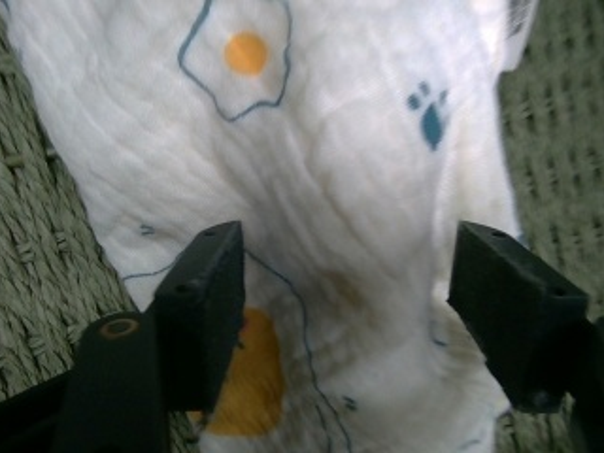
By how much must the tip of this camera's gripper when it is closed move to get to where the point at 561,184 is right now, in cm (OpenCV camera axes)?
(7.9, -2.2, 3.0)

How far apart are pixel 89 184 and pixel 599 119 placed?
16.7 centimetres

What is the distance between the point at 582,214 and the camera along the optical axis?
0.475 feet

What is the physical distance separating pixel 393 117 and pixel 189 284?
0.194 feet

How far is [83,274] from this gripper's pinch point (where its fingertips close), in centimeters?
7.8

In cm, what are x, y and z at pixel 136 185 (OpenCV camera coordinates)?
(-3.8, -0.9, 9.6)

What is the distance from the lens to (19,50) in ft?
0.372

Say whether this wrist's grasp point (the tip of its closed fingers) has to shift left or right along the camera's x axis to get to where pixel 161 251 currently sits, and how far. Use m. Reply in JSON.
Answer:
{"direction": "left", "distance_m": 0.048}

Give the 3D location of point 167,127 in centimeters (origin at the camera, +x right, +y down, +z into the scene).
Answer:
(-3.0, -2.2, 9.3)

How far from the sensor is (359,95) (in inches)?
3.69

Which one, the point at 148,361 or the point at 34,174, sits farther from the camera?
the point at 34,174

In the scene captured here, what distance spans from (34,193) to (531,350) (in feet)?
0.425

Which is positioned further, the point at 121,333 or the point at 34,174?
the point at 34,174

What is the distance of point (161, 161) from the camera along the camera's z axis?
0.094m

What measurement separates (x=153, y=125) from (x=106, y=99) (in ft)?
0.040

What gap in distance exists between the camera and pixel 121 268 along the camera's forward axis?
0.375ft

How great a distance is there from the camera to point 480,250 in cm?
8.6

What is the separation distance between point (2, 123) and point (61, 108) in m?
0.021

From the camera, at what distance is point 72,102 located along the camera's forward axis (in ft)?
0.323

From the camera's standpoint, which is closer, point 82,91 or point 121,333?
point 121,333

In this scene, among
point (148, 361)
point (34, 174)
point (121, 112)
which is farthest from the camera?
point (34, 174)

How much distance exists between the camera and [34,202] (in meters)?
0.118

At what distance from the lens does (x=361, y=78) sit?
0.093m

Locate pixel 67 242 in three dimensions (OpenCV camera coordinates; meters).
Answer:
(-0.068, 0.005, 0.119)

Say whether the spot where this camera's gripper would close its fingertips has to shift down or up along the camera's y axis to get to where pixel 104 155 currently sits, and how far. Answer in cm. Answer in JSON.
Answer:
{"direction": "up", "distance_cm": 2.3}

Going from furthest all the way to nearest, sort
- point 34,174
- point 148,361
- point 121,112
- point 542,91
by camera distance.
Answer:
point 542,91
point 34,174
point 121,112
point 148,361
